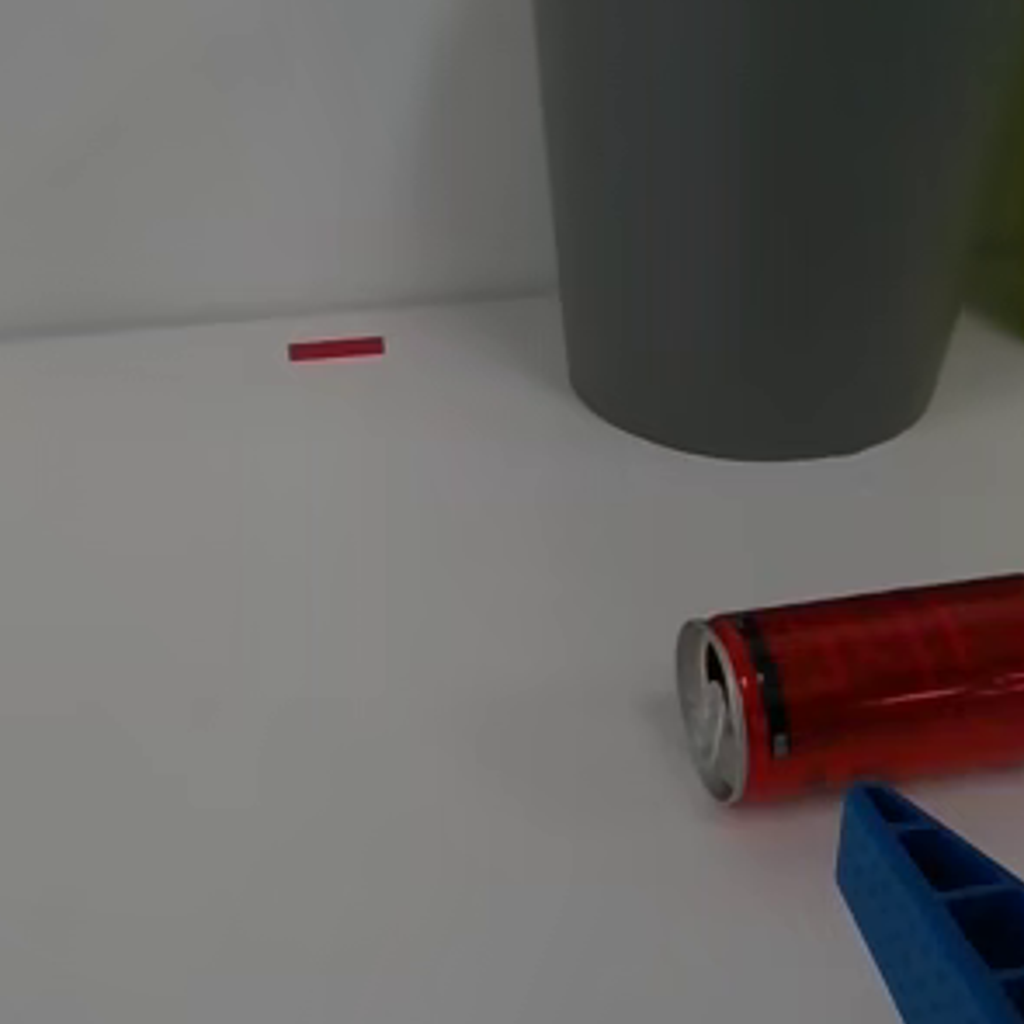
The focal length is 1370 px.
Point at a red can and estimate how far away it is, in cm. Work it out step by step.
Pixel: (900, 685)
Edges: (872, 596), (900, 778)
Size in the image = sqrt((900 - 872)**2 + (778 - 596)**2) = 184 px
Physical size ~ 5.0 cm
Depth = focal length * physical size / size in the image = 1370 * 5.0 / 184 = 37.2 cm
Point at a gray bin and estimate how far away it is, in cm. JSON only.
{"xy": [772, 88], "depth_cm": 45.2}
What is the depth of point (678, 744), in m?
0.407
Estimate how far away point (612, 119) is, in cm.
49.1
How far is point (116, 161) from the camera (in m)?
0.645
